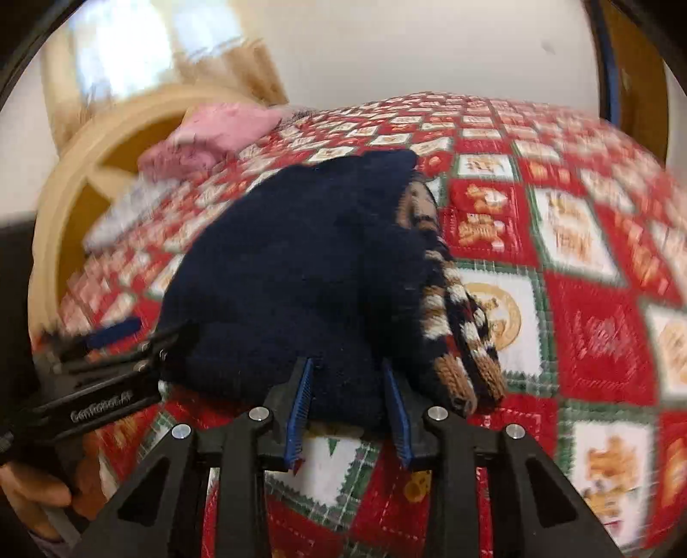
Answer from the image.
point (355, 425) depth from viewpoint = 11.2 cm.
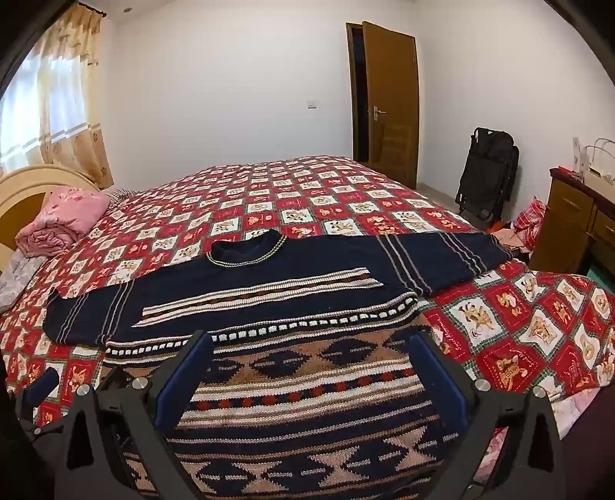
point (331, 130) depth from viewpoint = 217.0 cm.
